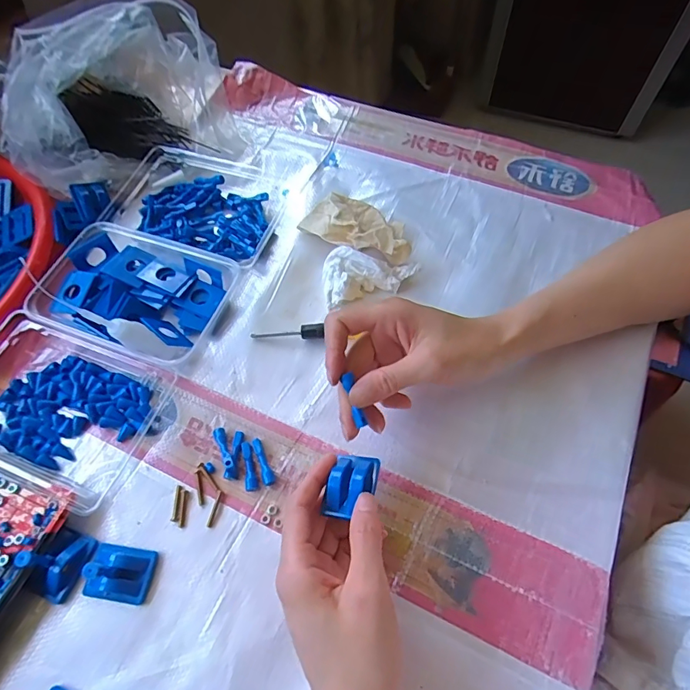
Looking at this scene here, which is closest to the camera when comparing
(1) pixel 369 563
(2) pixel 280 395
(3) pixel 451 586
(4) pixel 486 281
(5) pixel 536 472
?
(1) pixel 369 563

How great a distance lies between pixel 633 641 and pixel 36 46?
0.763 metres

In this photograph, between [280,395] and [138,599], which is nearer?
[138,599]

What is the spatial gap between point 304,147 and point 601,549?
0.492 metres

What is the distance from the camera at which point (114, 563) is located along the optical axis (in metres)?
0.308

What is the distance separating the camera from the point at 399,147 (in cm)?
52.2

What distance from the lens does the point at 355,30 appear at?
53.79 inches

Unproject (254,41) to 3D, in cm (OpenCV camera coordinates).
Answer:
(-25.5, -85.1, 125.7)

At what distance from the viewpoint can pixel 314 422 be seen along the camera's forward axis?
0.366 meters

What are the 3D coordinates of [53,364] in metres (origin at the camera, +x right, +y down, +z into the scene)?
(-0.258, 0.017, 0.397)

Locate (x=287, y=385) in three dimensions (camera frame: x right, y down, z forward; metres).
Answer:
(-0.049, 0.035, 0.382)

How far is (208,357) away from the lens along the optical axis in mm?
401

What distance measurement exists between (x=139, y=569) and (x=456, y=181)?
46.4cm

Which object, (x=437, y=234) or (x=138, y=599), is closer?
(x=138, y=599)

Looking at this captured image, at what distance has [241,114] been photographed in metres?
0.565

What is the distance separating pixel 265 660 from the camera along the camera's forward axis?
0.290m

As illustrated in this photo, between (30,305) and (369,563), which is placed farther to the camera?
(30,305)

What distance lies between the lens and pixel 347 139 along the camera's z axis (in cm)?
53.4

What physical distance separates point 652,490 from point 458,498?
23.8 cm

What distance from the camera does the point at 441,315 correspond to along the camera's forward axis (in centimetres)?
31.6

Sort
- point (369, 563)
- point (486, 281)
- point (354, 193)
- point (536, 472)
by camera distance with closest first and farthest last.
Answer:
point (369, 563) < point (536, 472) < point (486, 281) < point (354, 193)

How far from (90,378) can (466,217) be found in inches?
15.19

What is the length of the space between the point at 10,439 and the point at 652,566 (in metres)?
0.514
